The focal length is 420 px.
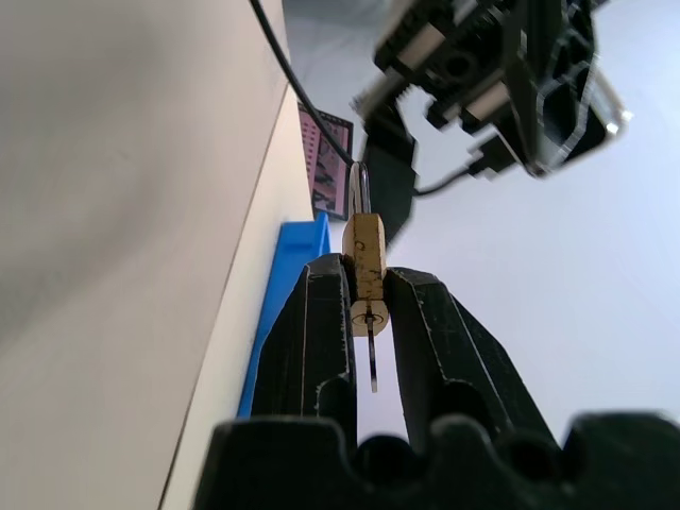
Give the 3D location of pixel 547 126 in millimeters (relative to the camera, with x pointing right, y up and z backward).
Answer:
(63, 38, -123)

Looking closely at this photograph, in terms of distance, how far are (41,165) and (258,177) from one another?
0.311m

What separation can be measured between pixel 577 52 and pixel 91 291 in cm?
22.0

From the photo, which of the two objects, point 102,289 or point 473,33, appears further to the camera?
point 102,289

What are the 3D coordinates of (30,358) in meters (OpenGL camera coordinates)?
(-0.125, -0.043, -0.170)

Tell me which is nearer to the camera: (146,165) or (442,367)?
(442,367)

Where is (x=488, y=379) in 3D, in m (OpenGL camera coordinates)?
(0.023, -0.019, -0.063)

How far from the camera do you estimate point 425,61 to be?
159mm

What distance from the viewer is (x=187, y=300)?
31.0 cm

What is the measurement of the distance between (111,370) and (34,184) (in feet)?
0.354

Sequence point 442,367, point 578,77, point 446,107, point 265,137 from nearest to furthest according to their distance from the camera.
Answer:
point 442,367 → point 578,77 → point 446,107 → point 265,137

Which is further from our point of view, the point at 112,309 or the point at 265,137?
the point at 265,137

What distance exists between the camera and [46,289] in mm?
175

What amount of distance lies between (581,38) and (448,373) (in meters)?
0.109

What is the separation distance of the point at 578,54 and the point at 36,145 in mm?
193

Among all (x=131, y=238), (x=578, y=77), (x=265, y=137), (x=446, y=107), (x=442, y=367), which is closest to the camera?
(x=442, y=367)

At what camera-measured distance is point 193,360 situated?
0.325m

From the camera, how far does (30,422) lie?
17.3 centimetres

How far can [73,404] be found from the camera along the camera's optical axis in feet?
0.648

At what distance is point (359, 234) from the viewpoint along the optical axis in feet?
0.340

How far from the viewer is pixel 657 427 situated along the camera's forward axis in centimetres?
5.4

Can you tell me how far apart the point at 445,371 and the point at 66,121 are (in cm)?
18.9

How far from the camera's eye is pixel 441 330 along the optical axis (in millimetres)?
70
